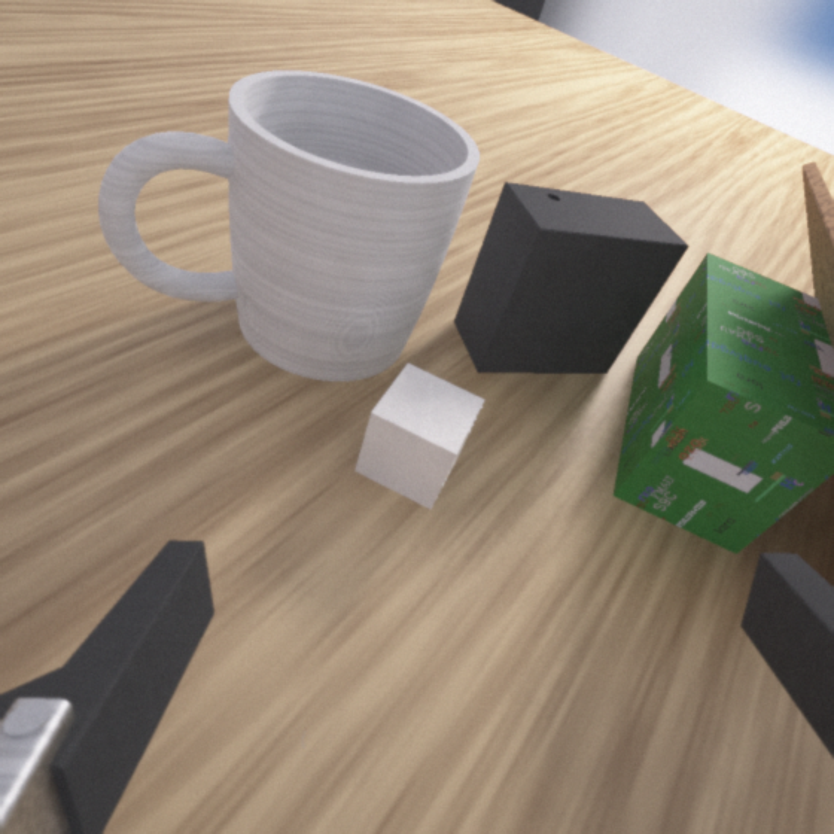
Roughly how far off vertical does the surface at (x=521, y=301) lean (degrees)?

0 degrees

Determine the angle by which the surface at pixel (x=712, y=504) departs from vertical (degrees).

0 degrees

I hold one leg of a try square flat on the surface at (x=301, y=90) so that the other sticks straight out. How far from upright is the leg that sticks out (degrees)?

90 degrees

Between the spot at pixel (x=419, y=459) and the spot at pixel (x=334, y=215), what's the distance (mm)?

74 mm

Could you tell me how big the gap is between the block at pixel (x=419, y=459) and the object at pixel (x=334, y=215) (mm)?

19 mm

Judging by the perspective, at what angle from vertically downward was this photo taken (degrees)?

47 degrees

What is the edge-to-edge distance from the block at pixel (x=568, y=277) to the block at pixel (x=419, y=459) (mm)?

48 mm

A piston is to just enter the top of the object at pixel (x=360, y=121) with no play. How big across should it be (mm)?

71 mm

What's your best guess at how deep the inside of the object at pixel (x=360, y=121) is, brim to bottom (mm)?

77 mm

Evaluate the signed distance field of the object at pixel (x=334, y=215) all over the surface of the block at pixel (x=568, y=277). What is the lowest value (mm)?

21 mm

